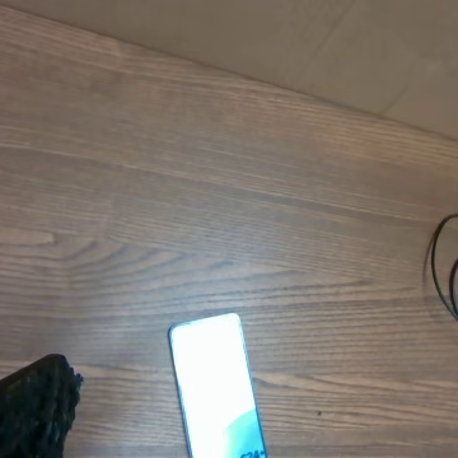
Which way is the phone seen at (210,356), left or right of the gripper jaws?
left

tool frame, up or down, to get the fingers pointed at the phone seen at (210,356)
down

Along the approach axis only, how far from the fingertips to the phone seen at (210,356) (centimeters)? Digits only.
25.6

